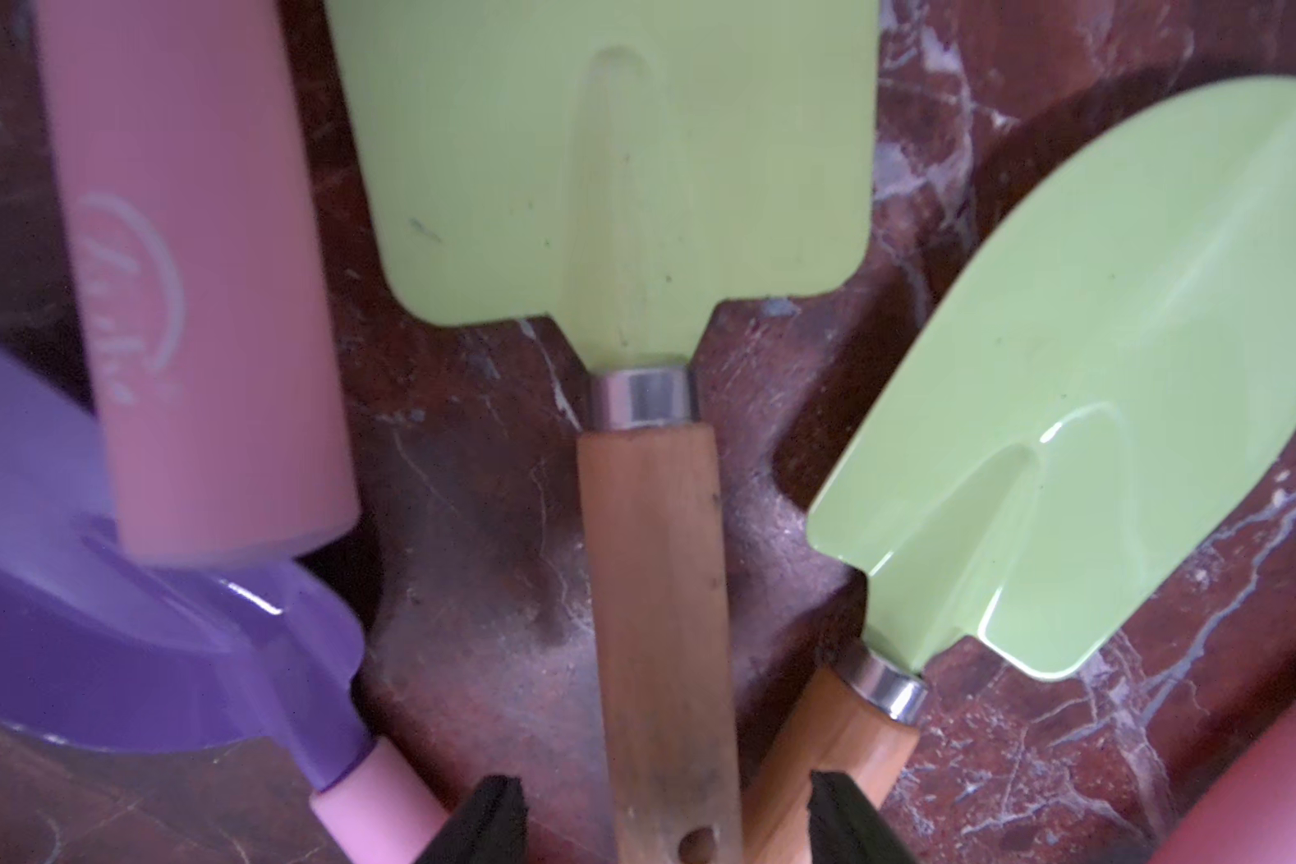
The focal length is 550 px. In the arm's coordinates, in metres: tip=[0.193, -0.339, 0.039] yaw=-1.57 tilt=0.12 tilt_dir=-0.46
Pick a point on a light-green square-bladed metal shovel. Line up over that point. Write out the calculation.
Light-green square-bladed metal shovel: at (628, 171)
Going straight down, the gripper lands at: (663, 802)
Error right in the image ~ -0.003 m
Error up in the image ~ 0.094 m
Image right, in the arm's axes = (cos(yaw), sin(yaw)) = (cos(-1.57), sin(-1.57)) = (0.001, -1.000)
Image up, in the arm's axes = (-sin(yaw), cos(yaw)) = (1.000, 0.001)
Move = error right * image right + error up * image up = -0.003 * (0.001, -1.000) + 0.094 * (1.000, 0.001) = (0.094, 0.003) m
Target = tip + move = (0.193, -0.339) + (0.094, 0.003) = (0.287, -0.336) m
Distance to move = sqrt(0.094**2 + 0.003**2) = 0.094 m
Lined up to begin with (within 0.02 m)? 0.094 >= 0.02, so no
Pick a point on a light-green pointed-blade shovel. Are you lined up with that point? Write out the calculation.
Light-green pointed-blade shovel: at (1091, 384)
Going straight down, the gripper lands at: (663, 802)
Error right in the image ~ 0.078 m
Error up in the image ~ 0.062 m
Image right, in the arm's axes = (cos(yaw), sin(yaw)) = (cos(-1.57), sin(-1.57)) = (0.001, -1.000)
Image up, in the arm's axes = (-sin(yaw), cos(yaw)) = (1.000, 0.001)
Move = error right * image right + error up * image up = 0.078 * (0.001, -1.000) + 0.062 * (1.000, 0.001) = (0.062, -0.078) m
Target = tip + move = (0.193, -0.339) + (0.062, -0.078) = (0.255, -0.417) m
Distance to move = sqrt(0.062**2 + (-0.078)**2) = 0.100 m
Lined up (within 0.02 m)? 0.100 >= 0.02, so no
